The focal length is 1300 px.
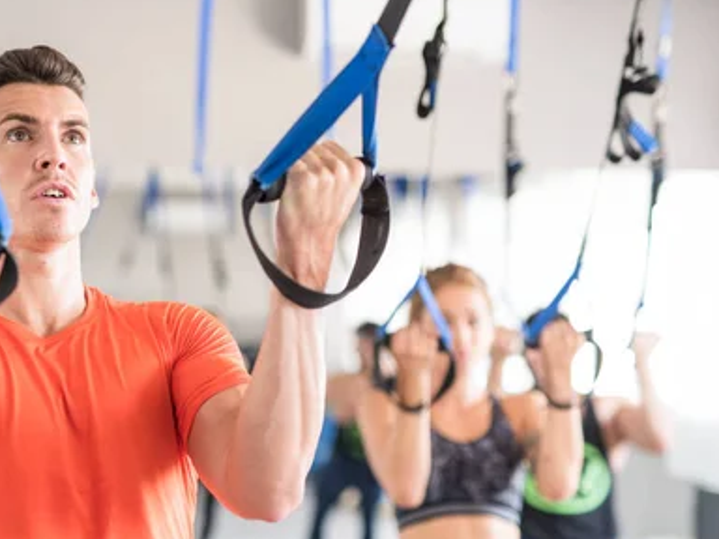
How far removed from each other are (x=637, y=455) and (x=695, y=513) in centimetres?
56

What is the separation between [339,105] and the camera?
4.21 feet

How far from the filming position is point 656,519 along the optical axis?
219 inches

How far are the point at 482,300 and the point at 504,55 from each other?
175 centimetres

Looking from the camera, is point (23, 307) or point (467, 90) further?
point (467, 90)

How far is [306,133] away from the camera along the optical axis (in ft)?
4.12

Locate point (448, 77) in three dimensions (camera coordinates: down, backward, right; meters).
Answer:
(-0.70, -4.76, 0.32)

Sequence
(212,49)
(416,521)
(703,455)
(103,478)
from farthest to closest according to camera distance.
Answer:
(703,455), (212,49), (416,521), (103,478)

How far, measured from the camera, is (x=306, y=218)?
1261 mm

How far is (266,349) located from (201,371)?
0.84 ft

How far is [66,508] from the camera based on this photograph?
144cm

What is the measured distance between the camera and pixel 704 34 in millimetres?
4983

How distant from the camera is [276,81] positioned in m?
4.59

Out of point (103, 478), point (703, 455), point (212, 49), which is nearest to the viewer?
point (103, 478)

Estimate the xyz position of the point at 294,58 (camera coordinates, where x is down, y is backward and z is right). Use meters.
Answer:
(-0.74, -4.61, -0.23)

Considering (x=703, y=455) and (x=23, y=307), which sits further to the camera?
(x=703, y=455)

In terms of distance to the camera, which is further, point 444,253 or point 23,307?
point 444,253

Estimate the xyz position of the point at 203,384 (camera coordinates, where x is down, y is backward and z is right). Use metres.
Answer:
(0.14, -1.54, -0.19)

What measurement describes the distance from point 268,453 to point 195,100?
3303 mm

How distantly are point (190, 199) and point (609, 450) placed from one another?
174cm

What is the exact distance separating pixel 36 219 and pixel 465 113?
338 centimetres

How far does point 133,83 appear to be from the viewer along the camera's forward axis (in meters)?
4.51

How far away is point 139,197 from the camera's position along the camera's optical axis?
187 inches
